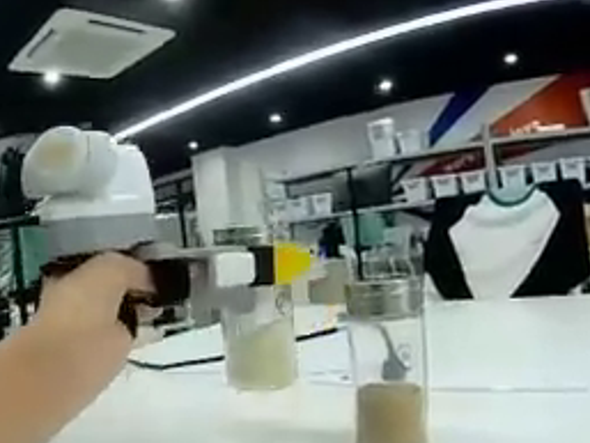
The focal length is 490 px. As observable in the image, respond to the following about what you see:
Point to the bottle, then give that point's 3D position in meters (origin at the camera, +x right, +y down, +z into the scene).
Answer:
(260,340), at (-0.024, 0.085, 0.338)

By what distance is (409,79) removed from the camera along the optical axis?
5.506 meters

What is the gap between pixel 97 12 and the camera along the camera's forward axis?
2.732 meters

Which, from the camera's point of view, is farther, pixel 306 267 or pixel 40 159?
pixel 306 267

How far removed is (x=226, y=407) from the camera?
0.458 meters

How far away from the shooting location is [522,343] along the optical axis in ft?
1.909

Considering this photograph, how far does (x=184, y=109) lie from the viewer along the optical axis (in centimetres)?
484.7

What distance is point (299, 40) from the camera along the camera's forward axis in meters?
4.347

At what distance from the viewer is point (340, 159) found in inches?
232.09

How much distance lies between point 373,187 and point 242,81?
1.606m

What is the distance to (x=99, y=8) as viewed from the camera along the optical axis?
2747mm

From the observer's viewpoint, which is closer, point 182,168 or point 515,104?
point 515,104

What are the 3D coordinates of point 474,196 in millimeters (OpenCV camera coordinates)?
(477, -79, 1236)

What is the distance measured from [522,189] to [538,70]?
4.427m

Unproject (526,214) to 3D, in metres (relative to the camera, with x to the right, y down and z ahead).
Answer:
(0.557, -0.034, 1.074)

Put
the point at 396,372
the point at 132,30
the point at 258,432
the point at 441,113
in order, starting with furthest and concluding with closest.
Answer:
the point at 441,113 > the point at 132,30 > the point at 258,432 > the point at 396,372

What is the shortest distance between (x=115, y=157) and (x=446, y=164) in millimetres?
5264

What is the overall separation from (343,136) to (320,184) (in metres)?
0.665
